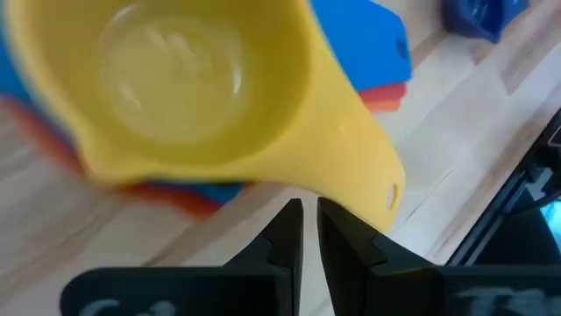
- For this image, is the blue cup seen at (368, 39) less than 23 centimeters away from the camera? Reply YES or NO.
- YES
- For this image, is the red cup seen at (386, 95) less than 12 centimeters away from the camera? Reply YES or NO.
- NO
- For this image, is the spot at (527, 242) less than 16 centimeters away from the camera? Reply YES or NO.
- NO
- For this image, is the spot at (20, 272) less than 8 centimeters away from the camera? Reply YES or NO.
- NO
